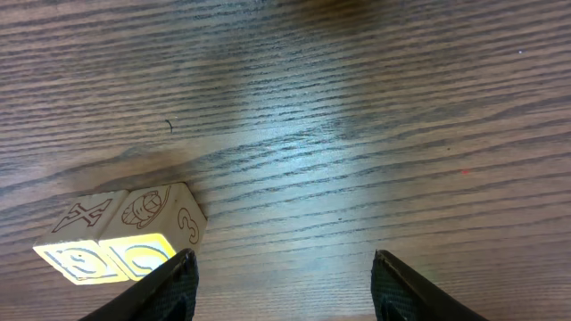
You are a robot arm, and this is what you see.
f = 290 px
- measured fingertip distance to the block at 68,248: 9.3 centimeters
